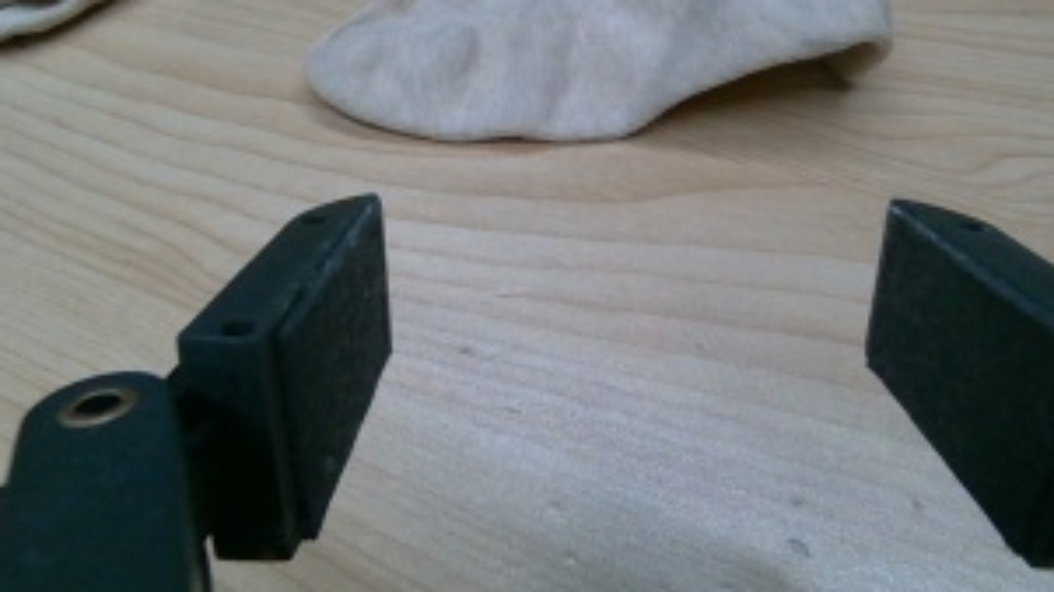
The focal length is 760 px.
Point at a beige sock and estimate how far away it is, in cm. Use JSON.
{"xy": [653, 12], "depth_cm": 21.3}
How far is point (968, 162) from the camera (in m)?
0.184
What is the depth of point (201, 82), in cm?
22.2
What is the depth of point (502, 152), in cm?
19.5
